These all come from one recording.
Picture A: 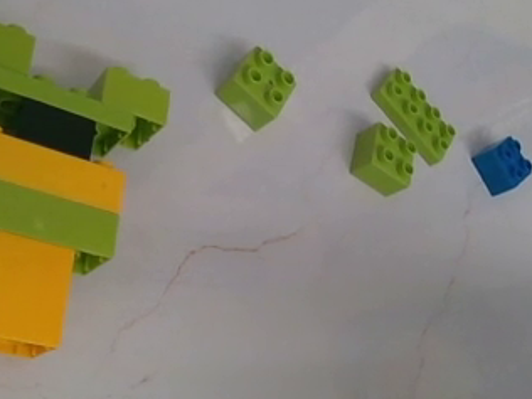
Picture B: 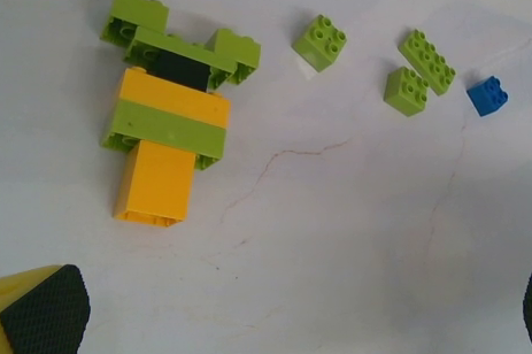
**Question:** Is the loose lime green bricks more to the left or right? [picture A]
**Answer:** Right.

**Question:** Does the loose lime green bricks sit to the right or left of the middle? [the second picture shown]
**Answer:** Right.

